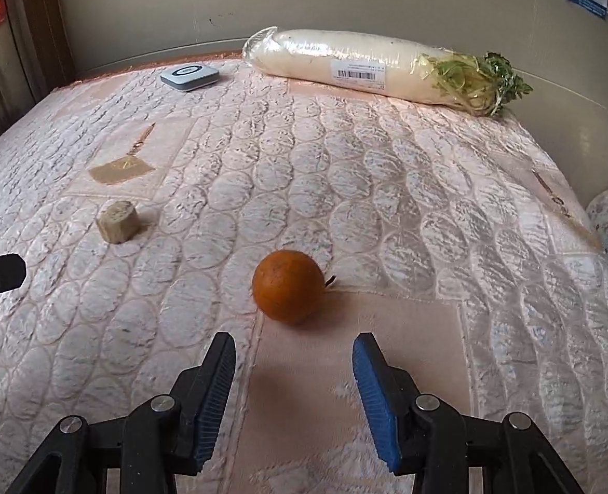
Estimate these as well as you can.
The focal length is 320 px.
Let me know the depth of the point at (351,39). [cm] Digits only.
29.7
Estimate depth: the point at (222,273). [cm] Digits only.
16.8
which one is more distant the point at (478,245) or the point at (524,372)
point at (478,245)
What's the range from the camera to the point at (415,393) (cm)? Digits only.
8.2
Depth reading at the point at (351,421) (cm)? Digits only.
11.6
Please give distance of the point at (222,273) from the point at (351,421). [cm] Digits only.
10.0
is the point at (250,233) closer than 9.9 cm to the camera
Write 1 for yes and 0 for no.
0
